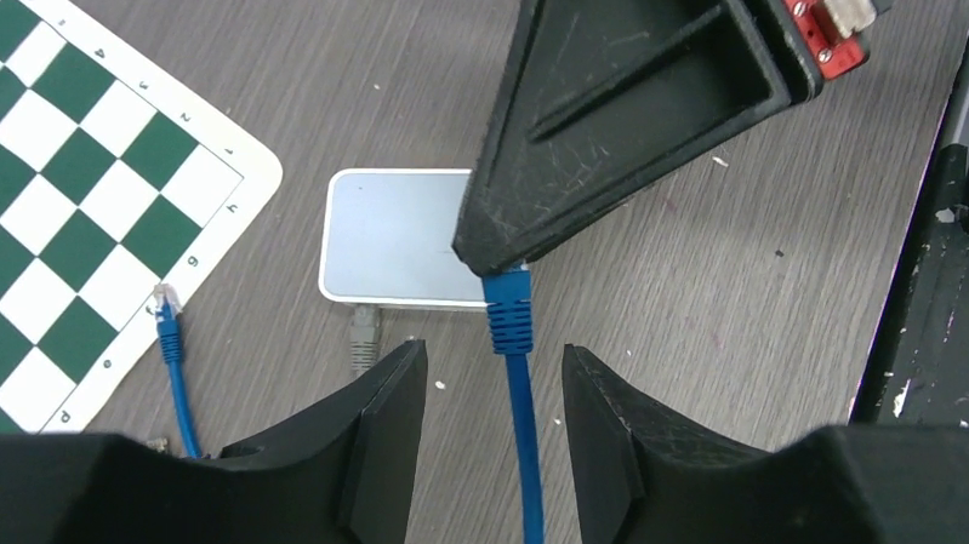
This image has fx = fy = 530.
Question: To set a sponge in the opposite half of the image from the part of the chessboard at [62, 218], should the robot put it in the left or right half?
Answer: Right.

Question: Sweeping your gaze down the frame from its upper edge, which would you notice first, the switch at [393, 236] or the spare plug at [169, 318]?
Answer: The switch.

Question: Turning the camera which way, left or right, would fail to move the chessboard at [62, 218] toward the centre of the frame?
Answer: Right.

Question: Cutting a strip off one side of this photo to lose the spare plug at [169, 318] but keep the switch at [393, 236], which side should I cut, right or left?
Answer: Left.

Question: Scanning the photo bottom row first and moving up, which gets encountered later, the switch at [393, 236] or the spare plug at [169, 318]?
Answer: The switch.

